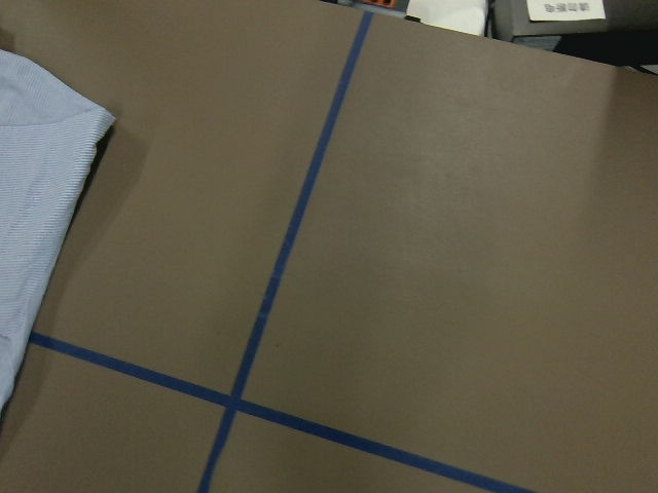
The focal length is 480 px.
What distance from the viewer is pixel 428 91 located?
1.508 feet

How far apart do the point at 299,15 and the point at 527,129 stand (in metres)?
0.254

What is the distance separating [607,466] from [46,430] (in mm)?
470

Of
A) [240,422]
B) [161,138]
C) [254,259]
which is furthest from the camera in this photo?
[161,138]

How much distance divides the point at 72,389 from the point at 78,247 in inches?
5.08

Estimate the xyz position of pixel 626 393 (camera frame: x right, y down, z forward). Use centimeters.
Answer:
(24.5, 12.4, 39.2)

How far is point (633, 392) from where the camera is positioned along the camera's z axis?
15.44 inches

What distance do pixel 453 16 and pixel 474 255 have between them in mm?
320

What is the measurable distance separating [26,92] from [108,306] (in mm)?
243

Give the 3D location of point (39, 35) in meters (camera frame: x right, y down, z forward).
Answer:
(-0.306, -0.221, 0.498)

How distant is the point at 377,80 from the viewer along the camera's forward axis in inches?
18.32

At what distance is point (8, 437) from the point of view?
411 mm

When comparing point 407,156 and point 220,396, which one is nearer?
point 220,396

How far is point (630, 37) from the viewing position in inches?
19.83

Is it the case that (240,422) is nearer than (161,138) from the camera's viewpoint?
Yes

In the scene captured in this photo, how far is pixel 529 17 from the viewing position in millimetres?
507

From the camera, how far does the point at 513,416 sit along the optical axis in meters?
0.393

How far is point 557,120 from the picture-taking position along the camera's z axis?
44.7cm

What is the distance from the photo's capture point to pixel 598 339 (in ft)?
1.321

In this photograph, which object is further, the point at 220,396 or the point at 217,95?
the point at 217,95

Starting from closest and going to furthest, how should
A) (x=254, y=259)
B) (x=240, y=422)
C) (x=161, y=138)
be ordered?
1. (x=240, y=422)
2. (x=254, y=259)
3. (x=161, y=138)

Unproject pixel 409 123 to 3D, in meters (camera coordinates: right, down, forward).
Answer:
(0.076, -0.116, 0.454)

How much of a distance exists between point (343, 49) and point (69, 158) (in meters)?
0.282
